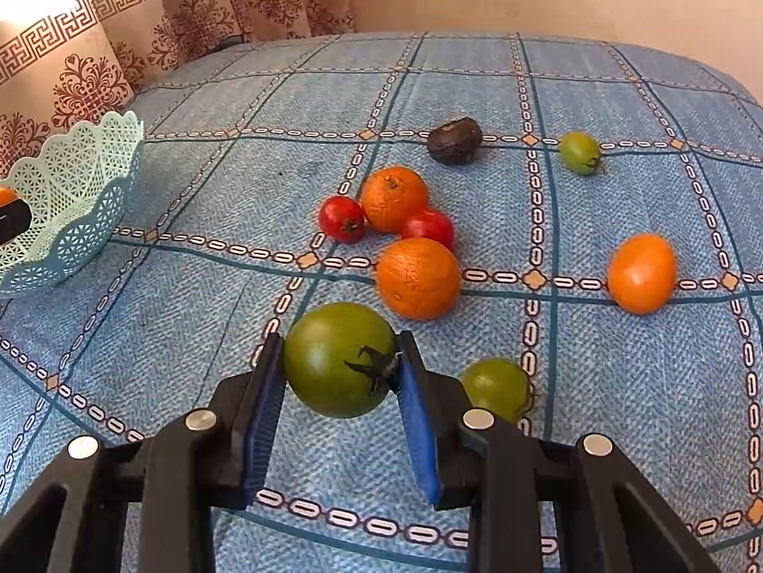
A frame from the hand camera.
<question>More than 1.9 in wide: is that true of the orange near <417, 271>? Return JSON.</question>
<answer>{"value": false}</answer>
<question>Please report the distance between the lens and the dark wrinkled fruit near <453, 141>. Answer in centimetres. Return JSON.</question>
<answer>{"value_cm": 25}</answer>
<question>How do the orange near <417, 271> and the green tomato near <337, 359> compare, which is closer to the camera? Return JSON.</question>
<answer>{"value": "green tomato"}</answer>
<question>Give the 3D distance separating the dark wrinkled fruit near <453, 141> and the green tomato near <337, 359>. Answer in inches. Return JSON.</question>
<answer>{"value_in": 7}</answer>
